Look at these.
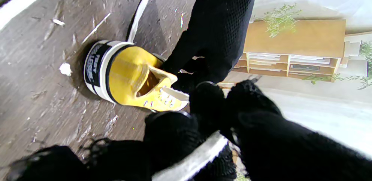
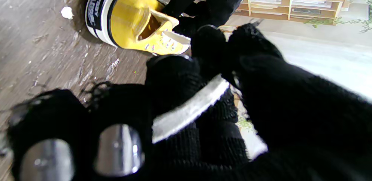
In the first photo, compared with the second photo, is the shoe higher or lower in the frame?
Lower
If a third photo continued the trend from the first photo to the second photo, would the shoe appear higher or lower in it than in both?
Higher
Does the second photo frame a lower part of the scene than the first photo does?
Yes
